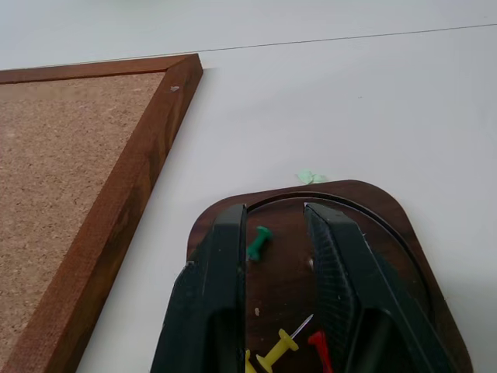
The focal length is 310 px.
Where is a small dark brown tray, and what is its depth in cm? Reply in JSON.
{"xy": [388, 210], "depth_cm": 12.8}
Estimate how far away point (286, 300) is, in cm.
11.3
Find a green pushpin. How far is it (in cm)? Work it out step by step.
Pixel: (258, 242)
Edge pixels: (251, 259), (266, 227)
Apparent size = sqrt((266 - 251)^2 + (259 - 227)^2) = 35 px
Physical size: about 1.5 cm
Depth = focal length * physical size / apparent size = 310 * 1.5 / 35 = 13.3 cm
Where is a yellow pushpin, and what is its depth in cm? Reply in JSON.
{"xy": [282, 349], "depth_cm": 10.4}
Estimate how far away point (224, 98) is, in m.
0.210
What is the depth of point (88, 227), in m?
0.141
